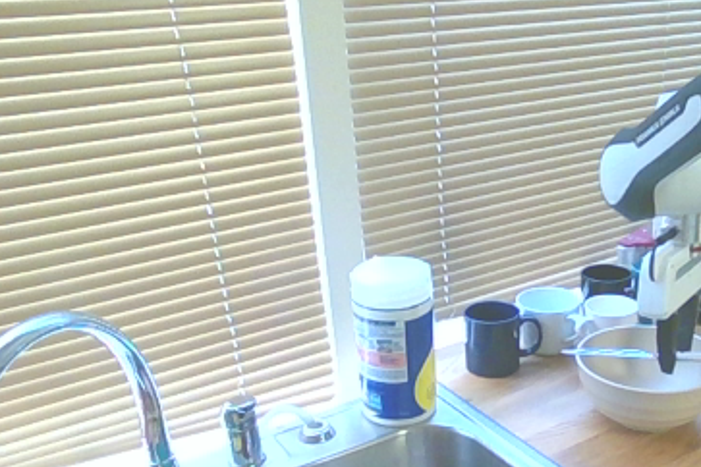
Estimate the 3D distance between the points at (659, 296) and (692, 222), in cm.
9.6
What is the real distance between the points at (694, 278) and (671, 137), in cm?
30.0
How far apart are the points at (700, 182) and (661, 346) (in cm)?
25.2
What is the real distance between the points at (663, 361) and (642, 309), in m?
0.110
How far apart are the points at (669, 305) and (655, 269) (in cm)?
4.9
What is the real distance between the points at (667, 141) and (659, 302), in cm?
23.5
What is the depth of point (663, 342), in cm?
95.2
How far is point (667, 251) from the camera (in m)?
0.879
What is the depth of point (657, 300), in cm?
87.8
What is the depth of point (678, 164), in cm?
70.1
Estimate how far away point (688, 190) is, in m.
0.778
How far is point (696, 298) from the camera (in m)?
0.984
